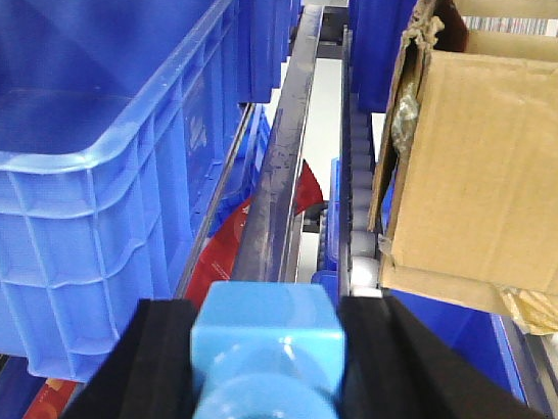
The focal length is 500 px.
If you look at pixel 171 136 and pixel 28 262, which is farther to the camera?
pixel 171 136

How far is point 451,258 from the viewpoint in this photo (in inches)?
13.43

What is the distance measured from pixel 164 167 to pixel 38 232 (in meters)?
0.099

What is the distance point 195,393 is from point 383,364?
0.034m

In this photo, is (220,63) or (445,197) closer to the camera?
(445,197)

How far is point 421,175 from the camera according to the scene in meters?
0.311

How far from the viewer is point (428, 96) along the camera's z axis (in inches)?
11.24

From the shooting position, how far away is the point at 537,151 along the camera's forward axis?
0.950 ft

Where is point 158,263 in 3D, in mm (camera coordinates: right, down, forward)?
(-78, 35, 333)

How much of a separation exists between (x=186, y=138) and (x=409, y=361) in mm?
299

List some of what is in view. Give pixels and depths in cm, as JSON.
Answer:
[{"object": "torn cardboard box", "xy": [491, 165], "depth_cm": 29.9}, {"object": "light blue block", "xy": [262, 328], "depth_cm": 9.4}]

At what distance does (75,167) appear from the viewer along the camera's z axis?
0.709 ft

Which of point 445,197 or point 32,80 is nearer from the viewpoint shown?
point 445,197

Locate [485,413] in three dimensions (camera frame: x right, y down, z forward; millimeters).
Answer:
(29, 28, 73)

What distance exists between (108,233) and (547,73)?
23.7cm

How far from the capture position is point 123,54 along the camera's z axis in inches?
24.51

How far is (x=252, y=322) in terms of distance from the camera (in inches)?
3.78

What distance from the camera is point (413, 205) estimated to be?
1.064ft
